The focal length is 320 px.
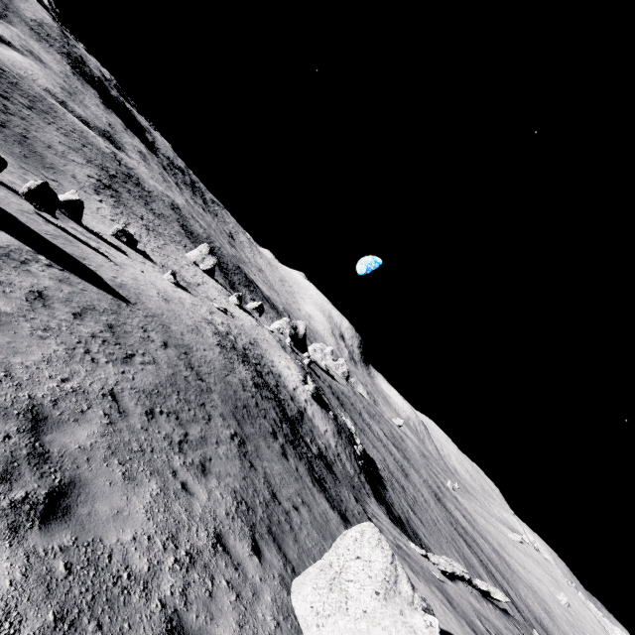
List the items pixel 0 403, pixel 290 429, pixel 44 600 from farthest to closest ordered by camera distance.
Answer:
pixel 290 429 > pixel 0 403 > pixel 44 600

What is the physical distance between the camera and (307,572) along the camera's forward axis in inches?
271

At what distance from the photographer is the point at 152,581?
4469 mm

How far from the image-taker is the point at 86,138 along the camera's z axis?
64.0 m

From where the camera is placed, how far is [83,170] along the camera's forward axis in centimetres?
5034

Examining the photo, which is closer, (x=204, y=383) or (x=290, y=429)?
(x=204, y=383)

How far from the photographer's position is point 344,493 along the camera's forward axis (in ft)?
60.2

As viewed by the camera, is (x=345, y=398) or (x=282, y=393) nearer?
(x=282, y=393)

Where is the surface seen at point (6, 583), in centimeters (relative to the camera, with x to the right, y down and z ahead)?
(-315, 270, 322)

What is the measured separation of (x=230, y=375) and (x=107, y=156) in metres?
75.2

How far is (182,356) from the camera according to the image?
13.8 meters

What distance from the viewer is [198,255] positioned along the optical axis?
62.8m

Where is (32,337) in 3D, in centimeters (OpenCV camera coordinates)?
(-644, 46, 717)

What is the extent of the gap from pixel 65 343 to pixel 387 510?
109ft

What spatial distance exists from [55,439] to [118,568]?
2.44 m

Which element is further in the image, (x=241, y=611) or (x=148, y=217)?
(x=148, y=217)

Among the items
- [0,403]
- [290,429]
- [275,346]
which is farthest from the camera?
[275,346]

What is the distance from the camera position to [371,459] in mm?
48750

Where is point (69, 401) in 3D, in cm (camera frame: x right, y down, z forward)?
(-497, 168, 638)

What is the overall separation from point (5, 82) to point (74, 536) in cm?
7157

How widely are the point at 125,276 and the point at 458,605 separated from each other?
77.1ft

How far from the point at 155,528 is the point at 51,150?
58.7 meters

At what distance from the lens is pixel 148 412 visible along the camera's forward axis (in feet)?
27.1
